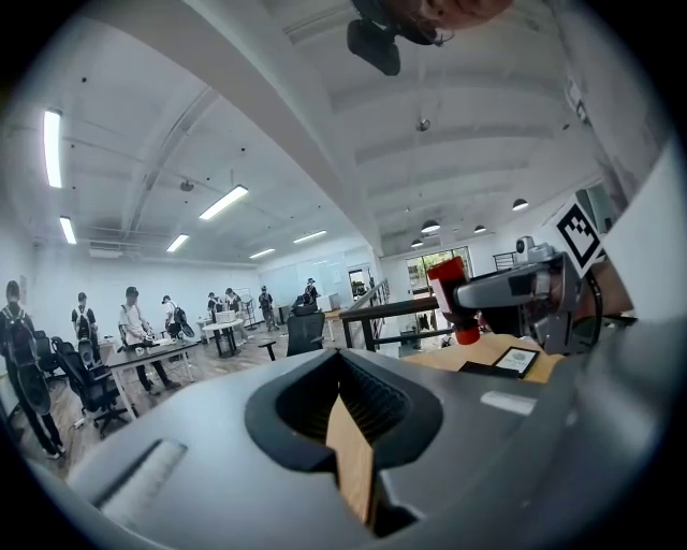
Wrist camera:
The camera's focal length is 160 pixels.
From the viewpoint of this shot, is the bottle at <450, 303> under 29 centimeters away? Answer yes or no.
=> yes
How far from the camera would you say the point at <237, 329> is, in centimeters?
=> approximately 431.2 centimeters
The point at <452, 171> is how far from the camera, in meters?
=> approximately 3.688 meters
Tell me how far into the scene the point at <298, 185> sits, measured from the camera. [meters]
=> approximately 3.648 meters
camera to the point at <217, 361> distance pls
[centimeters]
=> approximately 289.5 centimeters
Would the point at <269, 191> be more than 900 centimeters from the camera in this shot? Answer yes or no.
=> no
